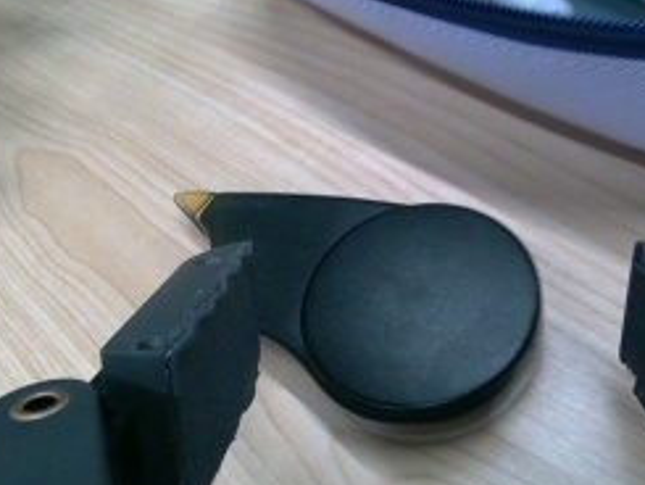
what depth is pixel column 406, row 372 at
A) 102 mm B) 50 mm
A
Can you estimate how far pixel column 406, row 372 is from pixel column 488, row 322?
18 mm
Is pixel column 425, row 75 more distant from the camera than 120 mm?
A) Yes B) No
A
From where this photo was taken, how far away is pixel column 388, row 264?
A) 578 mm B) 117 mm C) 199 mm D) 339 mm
B
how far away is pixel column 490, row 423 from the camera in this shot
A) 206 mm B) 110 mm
B
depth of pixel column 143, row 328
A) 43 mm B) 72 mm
B
